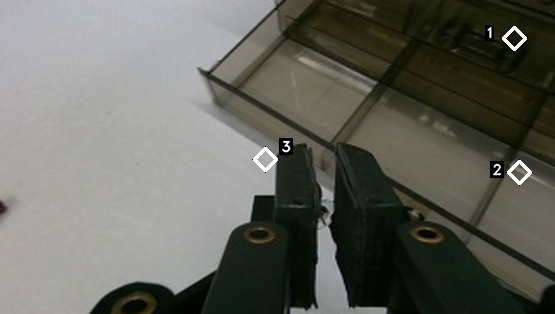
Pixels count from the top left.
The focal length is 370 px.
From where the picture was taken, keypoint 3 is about twenty centimetres away.
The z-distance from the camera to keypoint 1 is fifteen centimetres.
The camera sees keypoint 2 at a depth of eighteen centimetres.
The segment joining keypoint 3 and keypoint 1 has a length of twelve centimetres.
